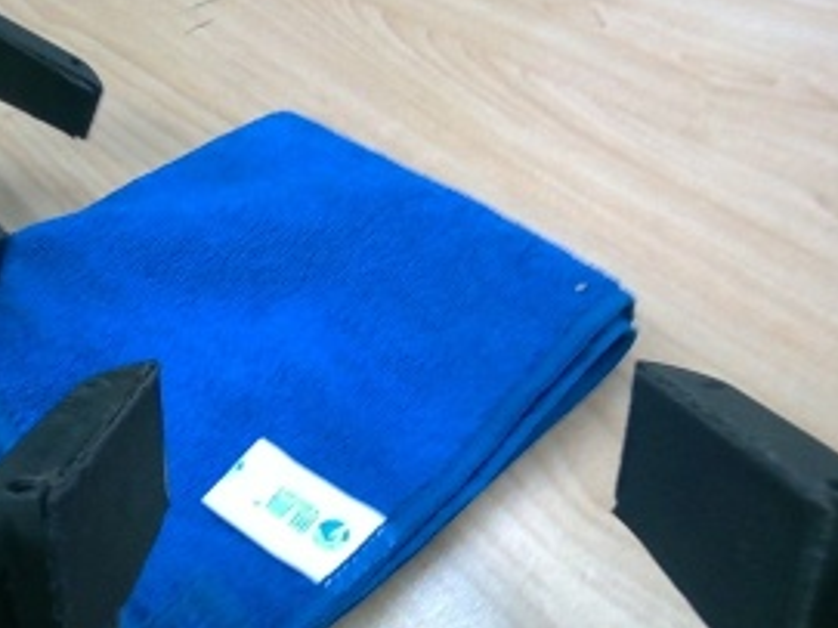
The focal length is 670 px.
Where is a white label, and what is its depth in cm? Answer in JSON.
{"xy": [279, 505], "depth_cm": 14.9}
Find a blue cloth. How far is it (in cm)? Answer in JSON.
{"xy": [372, 329], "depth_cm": 17.6}
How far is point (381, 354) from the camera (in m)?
0.17
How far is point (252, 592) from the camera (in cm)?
13.8
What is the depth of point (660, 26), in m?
0.28
